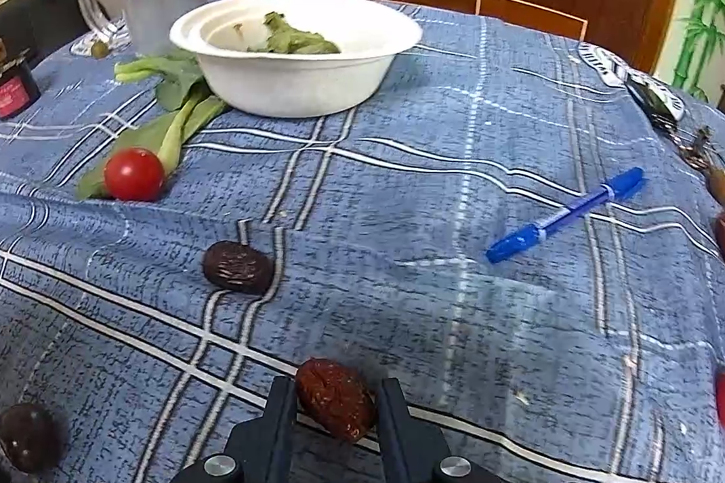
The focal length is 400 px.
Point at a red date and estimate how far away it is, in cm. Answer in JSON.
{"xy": [335, 398], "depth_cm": 11.7}
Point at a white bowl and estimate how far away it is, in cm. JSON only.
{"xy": [262, 83], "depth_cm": 19.6}
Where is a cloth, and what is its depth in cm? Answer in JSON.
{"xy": [575, 359], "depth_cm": 12.3}
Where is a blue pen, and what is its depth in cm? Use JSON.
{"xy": [626, 184], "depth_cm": 17.8}
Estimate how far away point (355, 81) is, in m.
0.200
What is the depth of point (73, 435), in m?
0.121
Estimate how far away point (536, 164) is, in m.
0.196
